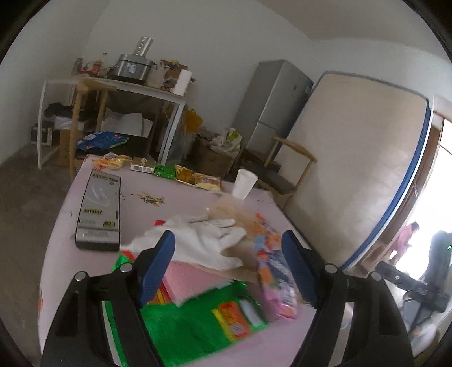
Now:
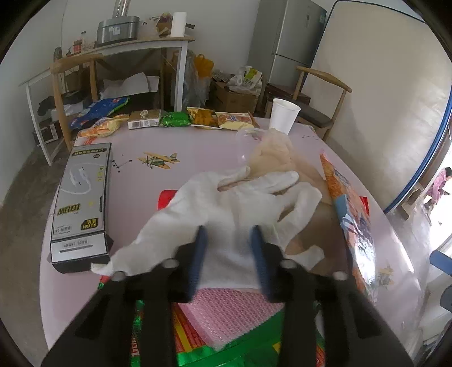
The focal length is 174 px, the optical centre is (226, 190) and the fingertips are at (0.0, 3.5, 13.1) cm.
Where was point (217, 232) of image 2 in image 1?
[187, 239]
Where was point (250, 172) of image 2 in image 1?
[208, 218]
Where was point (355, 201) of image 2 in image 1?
[275, 241]
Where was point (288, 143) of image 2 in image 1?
[234, 204]
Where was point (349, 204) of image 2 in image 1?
[266, 240]
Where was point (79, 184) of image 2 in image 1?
[100, 198]
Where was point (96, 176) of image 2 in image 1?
[112, 197]
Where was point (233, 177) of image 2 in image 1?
[198, 218]
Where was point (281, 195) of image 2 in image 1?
[223, 228]
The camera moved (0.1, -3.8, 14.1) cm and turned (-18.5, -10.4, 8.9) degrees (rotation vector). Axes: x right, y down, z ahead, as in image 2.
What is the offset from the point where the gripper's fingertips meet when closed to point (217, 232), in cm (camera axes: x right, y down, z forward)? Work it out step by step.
Match in image 1: (187, 239)
Lens distortion: small
With the camera's turn undone = (187, 239) rotated by (18.5, 10.4, -8.9) degrees = (224, 184)
Parallax in y = 184 − 232 = -48 px
Pixels from centre = 184 − 190 = -6 px
Depth = (focal length × move down − pixels from centre × move ahead) / parallax = (174 × (-3.8) − (-6) × 14.1) / (-48) = (-661.2 − (-84.6)) / (-48) = -576.6 / (-48) = 12.0 cm
Right of the camera = (x − centre x) × depth / focal length = (217 − 226) × 12.0 / 174 = -0.6 cm
Down from the camera = (y − centre y) × depth / focal length = (232 − 190) × 12.0 / 174 = 2.9 cm
Offset = (right, down, depth) − fingertips = (-0.6, 2.9, 12.0) − (0.0, 3.5, 13.1) = (-0.6, -0.6, -1.1) cm
If I closed now, would that point be between the fingertips? yes
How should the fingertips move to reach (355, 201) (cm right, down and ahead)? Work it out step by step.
Match in image 1: (275, 241)
Lens distortion: too large to triangulate
Depth ≈ 17.1 cm
Right of the camera ≈ 15.9 cm
Down from the camera ≈ 1.3 cm
Offset = (right, down, depth) − fingertips = (15.9, 1.3, 17.1) − (0.0, 3.5, 13.1) = (15.9, -2.2, 4.0) cm
If I closed now, would that point be between the fingertips? no
